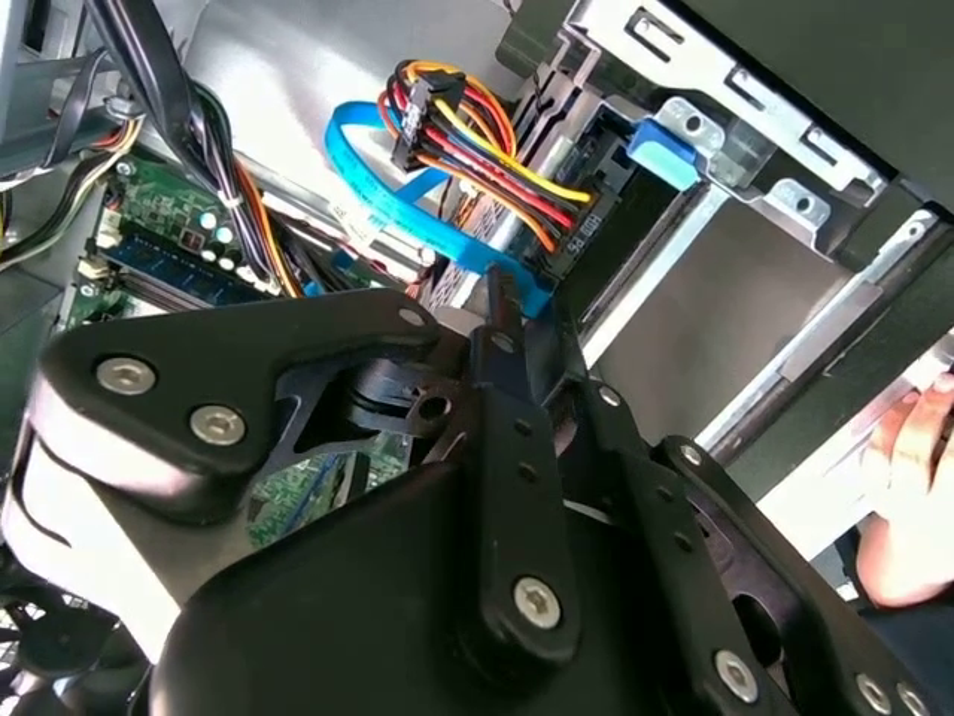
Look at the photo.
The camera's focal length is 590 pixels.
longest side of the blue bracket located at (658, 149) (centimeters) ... 1.8
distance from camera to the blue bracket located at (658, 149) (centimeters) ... 13.3
